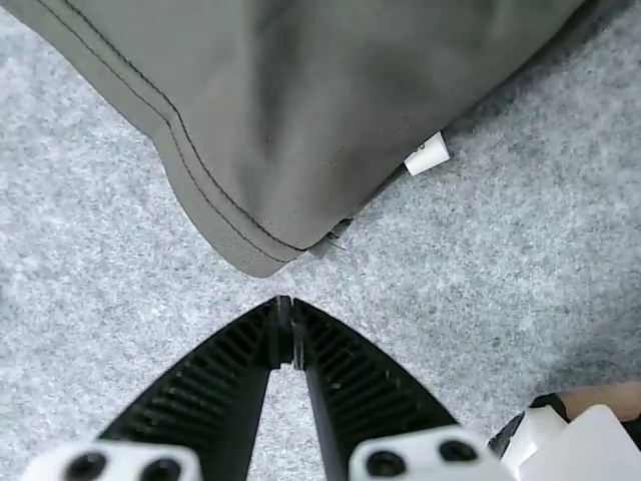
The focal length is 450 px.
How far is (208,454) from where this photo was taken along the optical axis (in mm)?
78

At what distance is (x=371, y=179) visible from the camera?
0.543 feet

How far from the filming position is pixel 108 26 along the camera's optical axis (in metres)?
0.166

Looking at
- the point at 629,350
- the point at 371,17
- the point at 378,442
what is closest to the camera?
the point at 378,442

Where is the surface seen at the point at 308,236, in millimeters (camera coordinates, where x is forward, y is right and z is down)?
(175, 0, 1)

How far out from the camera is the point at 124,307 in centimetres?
20.6

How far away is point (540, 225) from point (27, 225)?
210 millimetres

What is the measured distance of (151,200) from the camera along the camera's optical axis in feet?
0.611

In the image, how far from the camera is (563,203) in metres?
0.161

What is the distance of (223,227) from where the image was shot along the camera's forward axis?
0.584 ft

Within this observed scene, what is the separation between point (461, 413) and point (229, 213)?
0.128 m

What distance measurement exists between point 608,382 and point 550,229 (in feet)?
0.226

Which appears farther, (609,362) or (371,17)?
(609,362)

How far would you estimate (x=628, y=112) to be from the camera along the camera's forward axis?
14.8 centimetres

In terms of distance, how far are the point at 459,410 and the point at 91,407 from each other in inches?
6.96

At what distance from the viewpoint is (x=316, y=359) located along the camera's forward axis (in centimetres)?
10.4

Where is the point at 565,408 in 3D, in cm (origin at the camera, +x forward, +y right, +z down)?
(18.3, 10.2, 6.9)

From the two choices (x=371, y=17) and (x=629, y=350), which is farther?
(x=629, y=350)

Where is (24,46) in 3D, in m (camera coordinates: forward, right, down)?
(0.174, -0.109, -0.072)

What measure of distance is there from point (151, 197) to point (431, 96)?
0.114m

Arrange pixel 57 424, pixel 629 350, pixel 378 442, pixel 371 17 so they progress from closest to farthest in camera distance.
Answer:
1. pixel 378 442
2. pixel 371 17
3. pixel 629 350
4. pixel 57 424

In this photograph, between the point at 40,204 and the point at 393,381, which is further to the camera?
the point at 40,204

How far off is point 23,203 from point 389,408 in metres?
0.183
